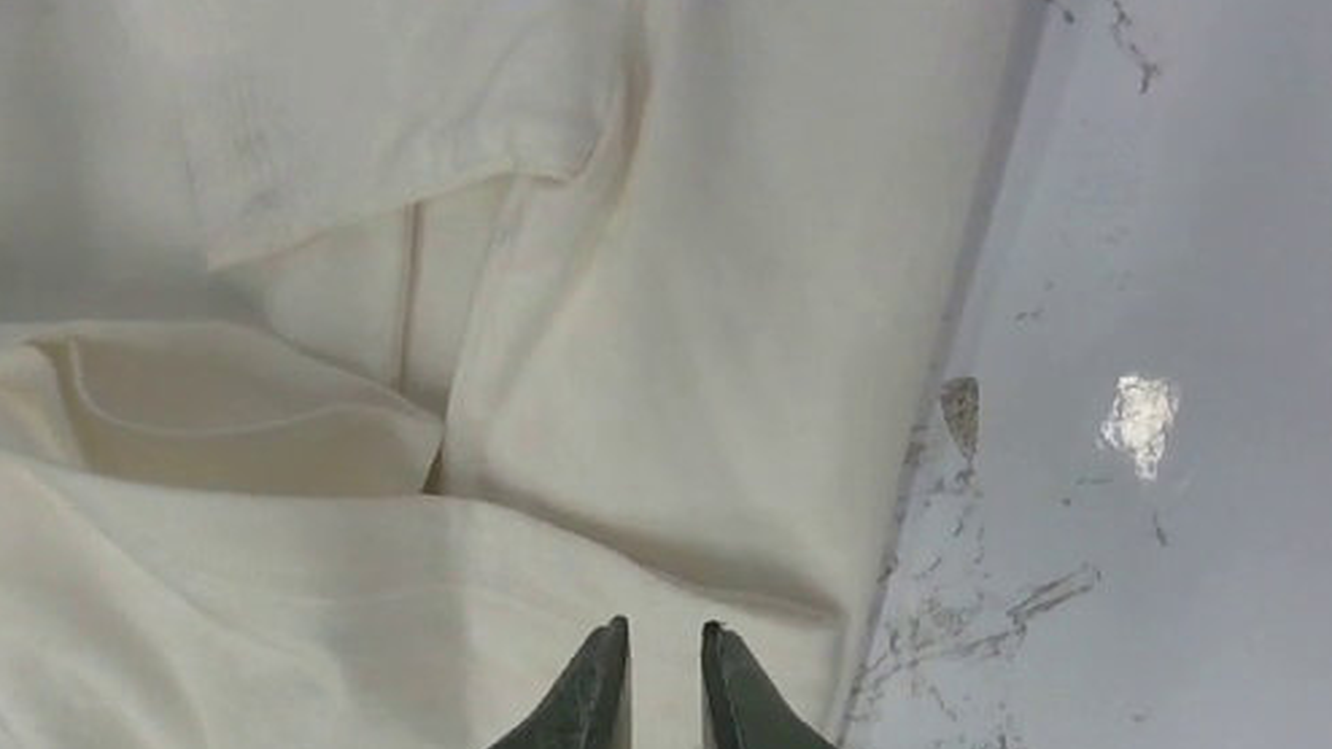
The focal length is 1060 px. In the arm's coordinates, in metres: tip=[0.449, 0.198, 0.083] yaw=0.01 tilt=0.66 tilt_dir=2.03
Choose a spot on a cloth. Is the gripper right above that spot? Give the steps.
Cloth: at (583, 154)
Where the gripper would land: (774, 522)
Error right in the image ≈ -0.038 m
Error up in the image ≈ 0.070 m
Image right, in the arm's axes = (cos(yaw), sin(yaw)) = (cos(0.01), sin(0.01)) = (1.000, 0.010)
Image up, in the arm's axes = (-sin(yaw), cos(yaw)) = (-0.010, 1.000)
Move = error right * image right + error up * image up = -0.038 * (1.000, 0.010) + 0.070 * (-0.010, 1.000) = (-0.039, 0.070) m
Goal = tip + move = (0.449, 0.198) + (-0.039, 0.070) = (0.410, 0.268) m
Length of the move = sqrt((-0.039)^2 + 0.070^2) = 0.080 m
Lined up (within 0.02 m)? 0.080 >= 0.02, so no
